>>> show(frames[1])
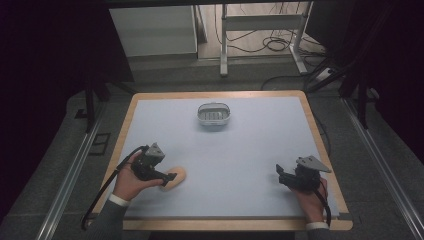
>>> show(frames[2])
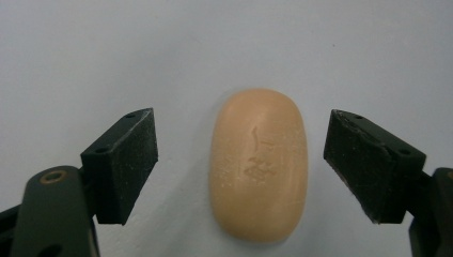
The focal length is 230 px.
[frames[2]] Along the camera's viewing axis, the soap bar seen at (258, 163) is 0.131 m out.
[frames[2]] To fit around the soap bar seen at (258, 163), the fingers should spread 0.057 m.
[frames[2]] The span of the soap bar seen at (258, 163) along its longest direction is 0.092 m.
